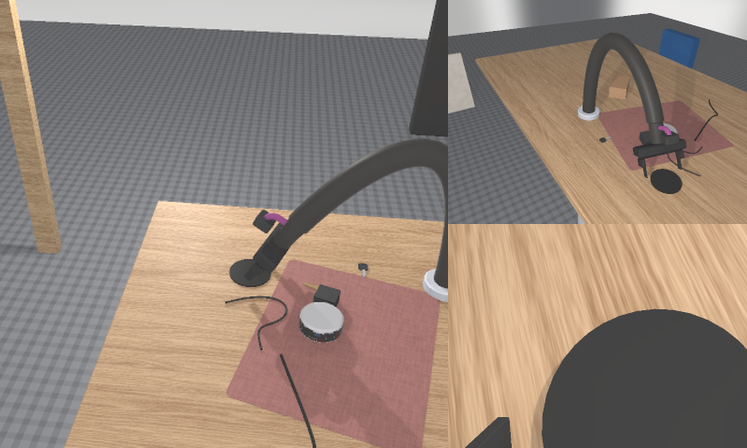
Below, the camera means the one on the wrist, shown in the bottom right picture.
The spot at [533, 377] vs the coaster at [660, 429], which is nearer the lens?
The coaster at [660, 429]

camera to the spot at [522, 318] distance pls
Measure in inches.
~6.2 in

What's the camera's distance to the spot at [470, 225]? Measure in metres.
~0.189 m

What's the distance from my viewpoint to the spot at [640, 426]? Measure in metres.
~0.123 m

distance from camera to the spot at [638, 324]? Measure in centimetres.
~14.0 cm

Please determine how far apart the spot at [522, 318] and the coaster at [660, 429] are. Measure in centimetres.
~8.4 cm

